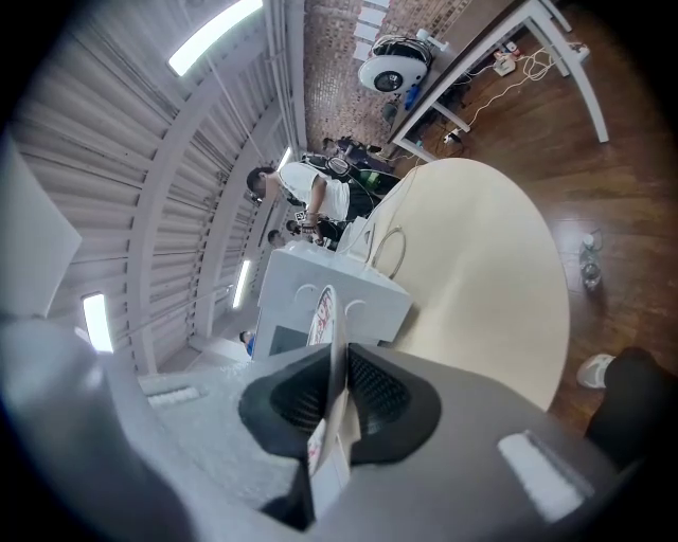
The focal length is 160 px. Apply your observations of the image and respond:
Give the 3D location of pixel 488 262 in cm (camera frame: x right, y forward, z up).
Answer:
(17.5, 15.3, 0.8)

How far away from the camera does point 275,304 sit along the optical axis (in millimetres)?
219

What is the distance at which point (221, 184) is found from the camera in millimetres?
2177

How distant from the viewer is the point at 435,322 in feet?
0.689

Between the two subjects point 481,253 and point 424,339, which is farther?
point 424,339

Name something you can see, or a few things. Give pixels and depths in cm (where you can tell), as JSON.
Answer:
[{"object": "plate", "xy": [324, 317]}, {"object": "microwave", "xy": [285, 292], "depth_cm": 21.6}]

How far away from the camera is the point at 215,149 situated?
1.653 meters

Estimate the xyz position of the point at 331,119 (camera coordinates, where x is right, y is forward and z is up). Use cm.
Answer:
(-24.6, 266.8, 317.1)

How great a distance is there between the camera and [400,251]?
382 millimetres

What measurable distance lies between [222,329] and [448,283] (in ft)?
14.896

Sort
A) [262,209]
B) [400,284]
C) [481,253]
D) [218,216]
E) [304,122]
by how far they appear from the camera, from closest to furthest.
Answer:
1. [481,253]
2. [400,284]
3. [218,216]
4. [304,122]
5. [262,209]

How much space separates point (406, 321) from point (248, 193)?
410.6 centimetres

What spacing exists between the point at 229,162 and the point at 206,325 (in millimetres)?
3102

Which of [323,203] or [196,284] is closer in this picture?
[323,203]

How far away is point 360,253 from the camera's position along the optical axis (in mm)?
578

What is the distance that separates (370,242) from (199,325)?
149.07 inches

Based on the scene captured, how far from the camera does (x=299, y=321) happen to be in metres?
0.230

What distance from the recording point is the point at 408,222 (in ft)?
1.276
